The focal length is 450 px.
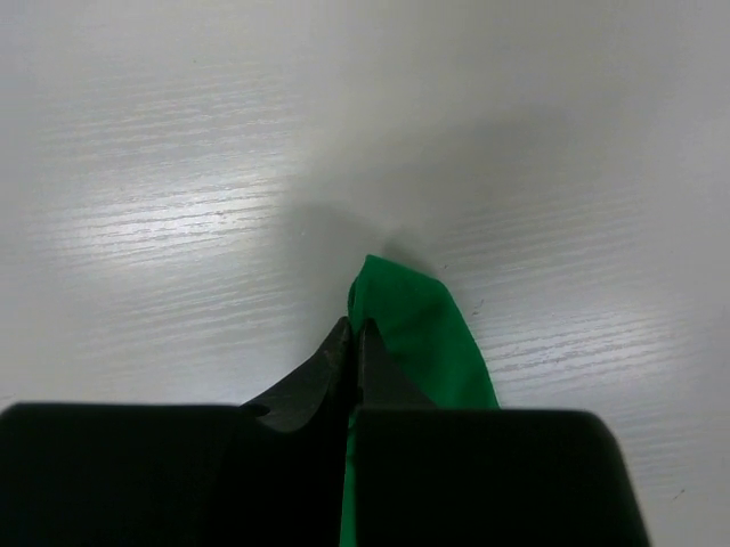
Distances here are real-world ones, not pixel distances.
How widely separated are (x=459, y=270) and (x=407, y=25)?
0.282 feet

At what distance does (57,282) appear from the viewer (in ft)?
0.527

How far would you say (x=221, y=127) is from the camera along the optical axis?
0.491ft

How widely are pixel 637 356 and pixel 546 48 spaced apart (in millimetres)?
127

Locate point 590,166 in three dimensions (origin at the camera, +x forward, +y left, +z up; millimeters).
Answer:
(161, -78, 37)

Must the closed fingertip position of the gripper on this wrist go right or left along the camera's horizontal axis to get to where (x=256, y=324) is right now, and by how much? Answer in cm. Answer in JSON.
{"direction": "left", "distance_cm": 3.9}

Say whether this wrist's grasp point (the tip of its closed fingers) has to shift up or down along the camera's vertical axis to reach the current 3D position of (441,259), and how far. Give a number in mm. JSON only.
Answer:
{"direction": "up", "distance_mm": 23}

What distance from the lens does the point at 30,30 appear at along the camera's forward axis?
0.138 meters

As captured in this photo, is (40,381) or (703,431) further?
(703,431)

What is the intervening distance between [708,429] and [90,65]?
28.1 cm

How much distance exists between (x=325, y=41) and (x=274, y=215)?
6.0 cm

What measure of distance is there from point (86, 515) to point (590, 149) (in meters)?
0.172

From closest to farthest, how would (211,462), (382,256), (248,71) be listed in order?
(211,462)
(248,71)
(382,256)

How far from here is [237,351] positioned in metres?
0.173

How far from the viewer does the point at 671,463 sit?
201mm

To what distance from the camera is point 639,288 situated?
0.577 ft

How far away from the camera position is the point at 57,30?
13.9 cm

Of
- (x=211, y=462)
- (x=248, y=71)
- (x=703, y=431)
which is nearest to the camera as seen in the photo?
(x=211, y=462)

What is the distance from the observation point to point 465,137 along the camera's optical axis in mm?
156

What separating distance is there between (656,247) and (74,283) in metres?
0.219

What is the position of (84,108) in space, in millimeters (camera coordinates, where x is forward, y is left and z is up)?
(145, 95, 53)

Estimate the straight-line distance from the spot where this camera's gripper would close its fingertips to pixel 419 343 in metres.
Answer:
0.031

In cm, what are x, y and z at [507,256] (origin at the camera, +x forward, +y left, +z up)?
(16.9, -5.0, 0.5)

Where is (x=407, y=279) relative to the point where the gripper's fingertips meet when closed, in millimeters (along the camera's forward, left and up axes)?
(16, -18, 16)

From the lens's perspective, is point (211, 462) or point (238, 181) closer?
point (211, 462)

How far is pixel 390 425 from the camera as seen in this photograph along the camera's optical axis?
33mm

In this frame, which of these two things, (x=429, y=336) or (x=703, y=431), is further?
(x=703, y=431)
